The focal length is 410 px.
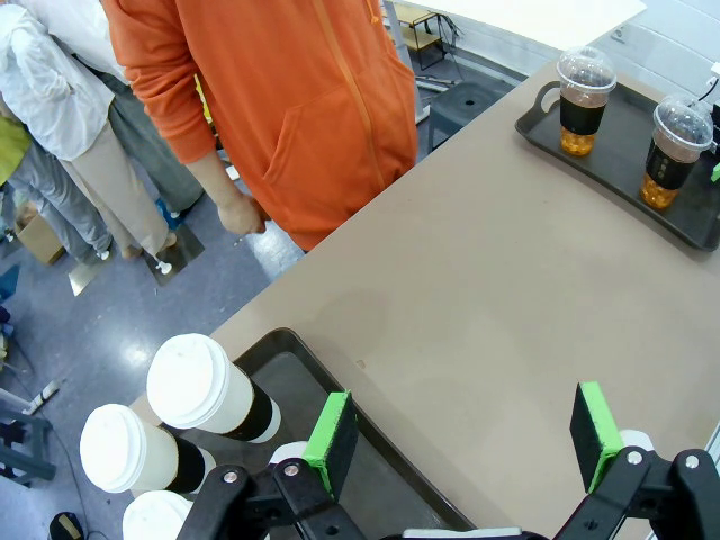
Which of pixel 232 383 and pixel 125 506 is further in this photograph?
pixel 125 506

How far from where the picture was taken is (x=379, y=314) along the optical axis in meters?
0.525

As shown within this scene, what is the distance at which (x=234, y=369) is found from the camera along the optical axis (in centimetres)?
37.7

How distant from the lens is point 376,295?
54.0 centimetres

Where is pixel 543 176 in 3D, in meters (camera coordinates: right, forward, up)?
(0.288, 0.583, 0.157)

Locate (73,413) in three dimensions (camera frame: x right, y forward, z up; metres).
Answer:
(-1.414, 1.585, -0.679)

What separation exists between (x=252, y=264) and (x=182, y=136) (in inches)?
49.52

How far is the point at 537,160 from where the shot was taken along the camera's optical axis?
23.69 inches

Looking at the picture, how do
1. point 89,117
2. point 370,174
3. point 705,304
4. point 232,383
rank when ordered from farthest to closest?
point 89,117 > point 370,174 > point 705,304 > point 232,383

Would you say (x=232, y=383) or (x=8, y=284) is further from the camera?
(x=8, y=284)

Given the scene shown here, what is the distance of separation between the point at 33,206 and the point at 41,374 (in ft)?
3.342

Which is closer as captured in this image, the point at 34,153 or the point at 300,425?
the point at 300,425

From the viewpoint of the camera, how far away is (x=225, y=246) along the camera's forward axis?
6.152 feet

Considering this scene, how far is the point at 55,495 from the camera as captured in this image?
53.37 inches

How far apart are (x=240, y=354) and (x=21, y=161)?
1.779m

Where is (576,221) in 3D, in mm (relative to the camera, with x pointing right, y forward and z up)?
(313, 529, 79)

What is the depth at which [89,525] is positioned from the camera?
4.127 feet

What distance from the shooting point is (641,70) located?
4.518 feet

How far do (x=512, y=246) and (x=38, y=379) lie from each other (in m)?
2.439

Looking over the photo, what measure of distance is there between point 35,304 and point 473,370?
2.765 metres

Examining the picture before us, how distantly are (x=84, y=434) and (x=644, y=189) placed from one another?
2.585 feet

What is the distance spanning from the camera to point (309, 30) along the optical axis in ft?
1.589

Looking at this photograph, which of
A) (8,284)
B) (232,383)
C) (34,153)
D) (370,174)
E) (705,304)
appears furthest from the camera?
(8,284)
